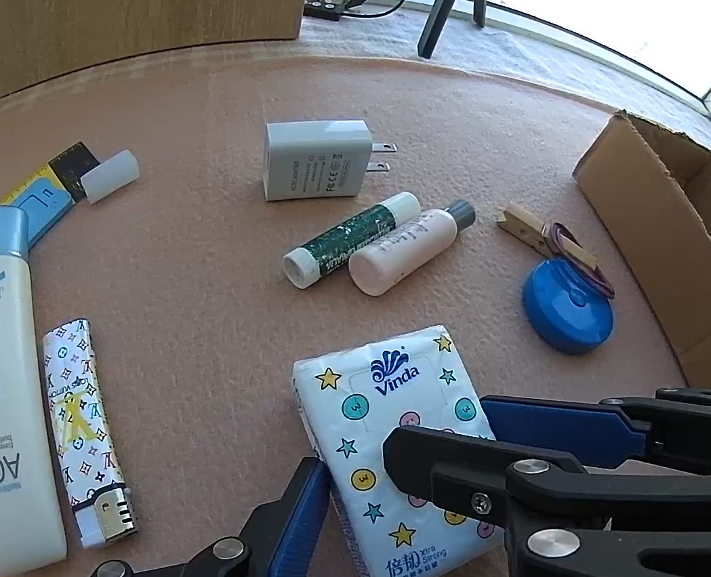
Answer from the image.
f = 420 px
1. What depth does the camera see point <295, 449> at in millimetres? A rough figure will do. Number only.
134
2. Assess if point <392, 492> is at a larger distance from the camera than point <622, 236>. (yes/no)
no
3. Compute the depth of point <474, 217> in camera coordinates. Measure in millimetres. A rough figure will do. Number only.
199
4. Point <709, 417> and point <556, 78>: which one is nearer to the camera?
point <709, 417>
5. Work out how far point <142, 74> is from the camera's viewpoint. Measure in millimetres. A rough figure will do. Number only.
258
